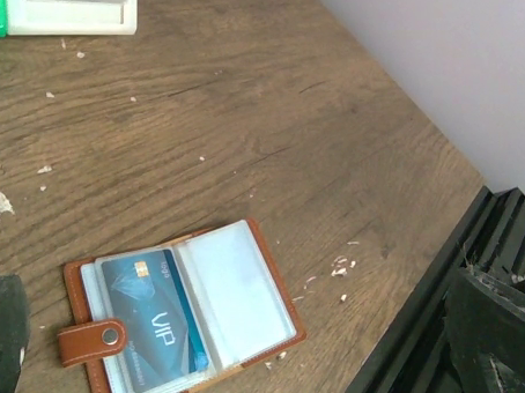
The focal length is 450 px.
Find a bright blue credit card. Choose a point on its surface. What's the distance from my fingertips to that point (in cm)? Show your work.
Where the fingertips would meet: pixel (237, 300), depth ≈ 9.5 cm
Bright blue credit card: pixel (164, 350), depth ≈ 29.2 cm
Forward = object depth − fingertip depth = 29.2 − 9.5 = 19.7 cm
Right of the fingertips ≈ -4.6 cm
Down from the fingertips ≈ 10.5 cm
Distance = √(forward² + right² + down²) = √(19.7² + (-4.6)² + 10.5²) = 22.8 cm
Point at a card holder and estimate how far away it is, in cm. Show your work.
Location: (238, 304)
Edges: (61, 347), (286, 292)
Apparent size = √((286 − 61)² + (347 − 292)²) = 232 px
Physical size ≈ 16.1 cm
Depth = focal length × physical size ÷ apparent size = 450 × 16.1 ÷ 232 = 31.2 cm
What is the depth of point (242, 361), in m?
0.31
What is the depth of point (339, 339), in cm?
38.0
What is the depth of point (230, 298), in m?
0.33
